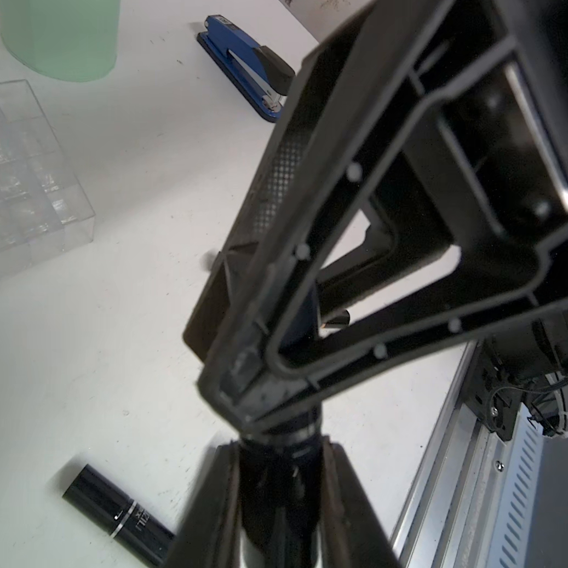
If the image were cropped to keep only x < width / 2, would the black tube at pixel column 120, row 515 be cut out?
no
If the black tube were dragged vertically to the bottom of the photo, would the bottom-left quarter contain it?
yes
